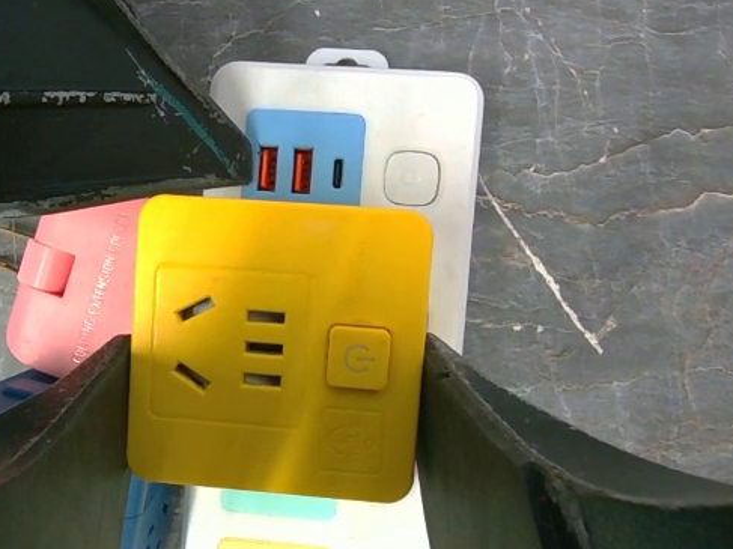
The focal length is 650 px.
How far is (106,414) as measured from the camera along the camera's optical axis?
11.0cm

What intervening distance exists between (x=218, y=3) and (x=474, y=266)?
0.121m

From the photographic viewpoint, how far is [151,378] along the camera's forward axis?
12.5 cm

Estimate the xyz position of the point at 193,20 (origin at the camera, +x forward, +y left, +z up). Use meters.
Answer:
(0.211, 0.058, 0.085)

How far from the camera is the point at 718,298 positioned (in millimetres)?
222

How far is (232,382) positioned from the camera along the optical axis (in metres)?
0.126

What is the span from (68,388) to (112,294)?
98mm

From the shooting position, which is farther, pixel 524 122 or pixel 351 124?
pixel 524 122

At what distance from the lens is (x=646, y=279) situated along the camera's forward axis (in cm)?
22.1

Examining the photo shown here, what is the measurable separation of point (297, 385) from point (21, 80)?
0.087 meters

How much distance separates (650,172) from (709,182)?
1.8 cm

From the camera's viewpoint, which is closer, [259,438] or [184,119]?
[259,438]

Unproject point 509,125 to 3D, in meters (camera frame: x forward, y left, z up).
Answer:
(0.217, -0.045, 0.048)

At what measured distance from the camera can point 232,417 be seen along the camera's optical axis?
12.7cm

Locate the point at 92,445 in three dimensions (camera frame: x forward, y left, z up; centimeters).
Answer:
(10.2, 4.5, -2.8)

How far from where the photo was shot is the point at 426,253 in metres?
0.129

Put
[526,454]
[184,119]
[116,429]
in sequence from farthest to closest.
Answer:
[184,119], [116,429], [526,454]

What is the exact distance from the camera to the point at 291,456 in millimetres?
128

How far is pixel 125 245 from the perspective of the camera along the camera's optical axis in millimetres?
196

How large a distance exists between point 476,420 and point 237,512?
0.116 meters

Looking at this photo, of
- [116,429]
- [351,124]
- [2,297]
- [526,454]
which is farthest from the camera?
[2,297]

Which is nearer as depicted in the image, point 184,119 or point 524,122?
point 184,119

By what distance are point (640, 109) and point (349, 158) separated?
0.099 meters
